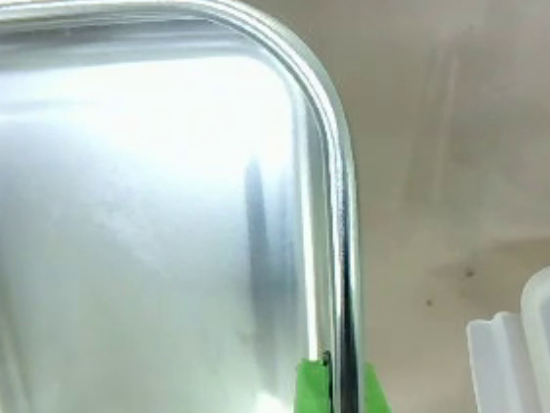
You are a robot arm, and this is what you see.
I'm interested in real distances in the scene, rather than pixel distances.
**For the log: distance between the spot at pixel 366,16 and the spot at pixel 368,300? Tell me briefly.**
Looks like 14.1 cm.

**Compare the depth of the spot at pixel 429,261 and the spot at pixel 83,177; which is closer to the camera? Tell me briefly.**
Looks like the spot at pixel 83,177.

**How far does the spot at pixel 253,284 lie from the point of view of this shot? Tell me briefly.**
Somewhere near 31.2 cm.

